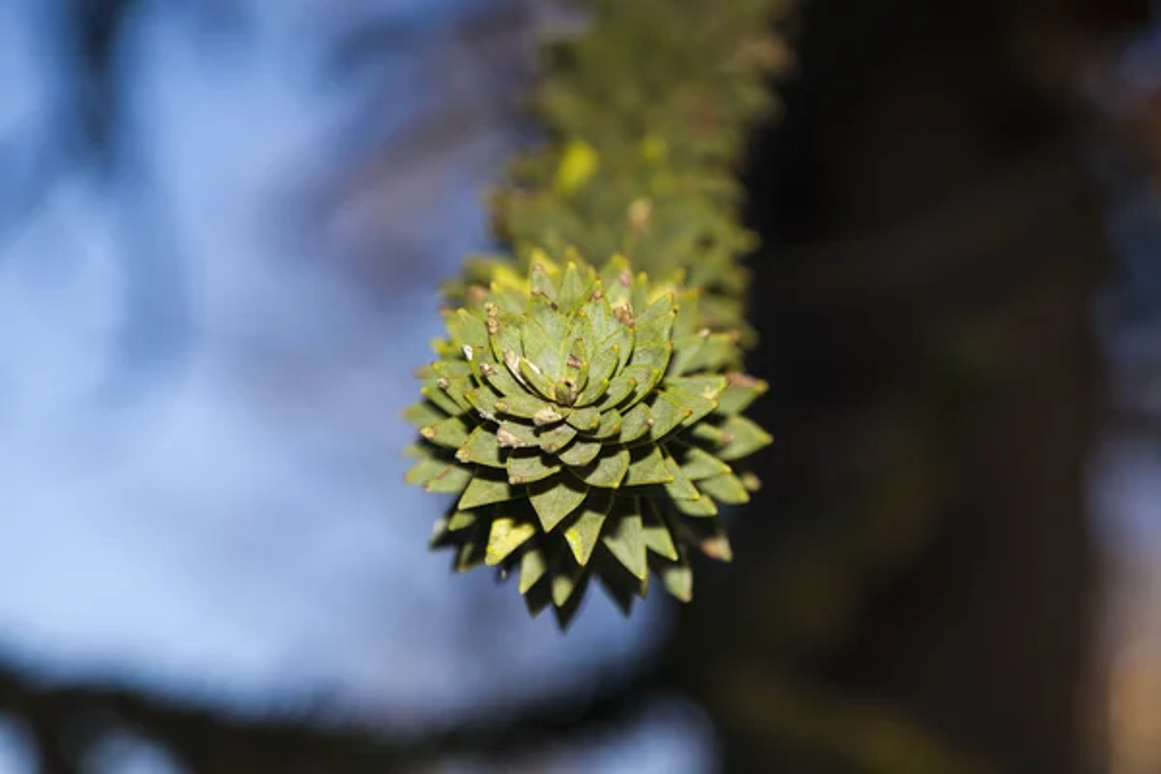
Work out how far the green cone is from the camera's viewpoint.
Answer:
320 millimeters
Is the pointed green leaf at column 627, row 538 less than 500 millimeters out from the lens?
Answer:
yes
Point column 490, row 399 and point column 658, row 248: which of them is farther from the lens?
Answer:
point column 658, row 248
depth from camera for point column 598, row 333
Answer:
320 millimeters
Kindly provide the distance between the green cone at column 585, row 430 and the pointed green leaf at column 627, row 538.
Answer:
30 millimeters
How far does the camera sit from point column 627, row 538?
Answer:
336 millimeters
